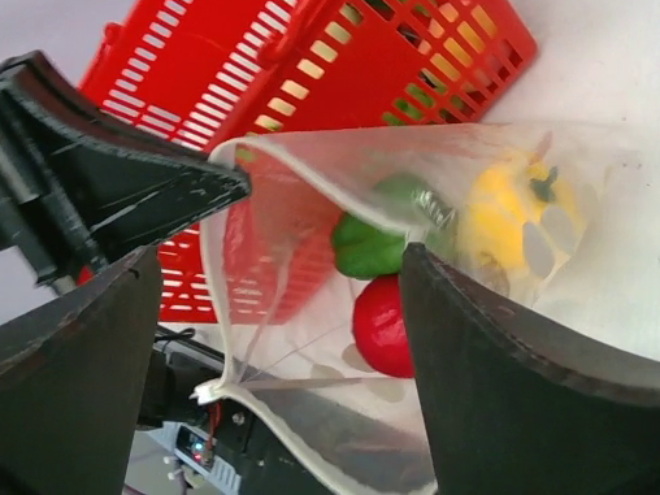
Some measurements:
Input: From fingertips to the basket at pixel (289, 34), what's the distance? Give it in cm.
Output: 22.2 cm
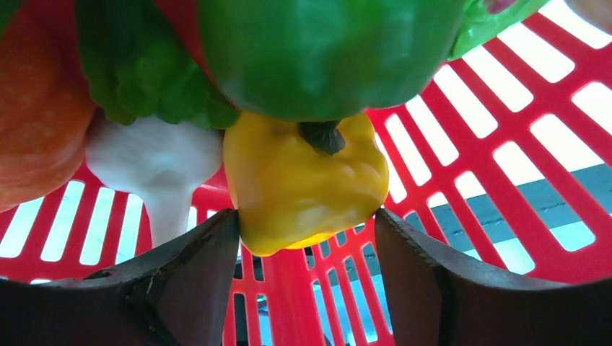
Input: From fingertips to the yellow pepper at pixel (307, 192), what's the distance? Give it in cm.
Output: 3.2 cm
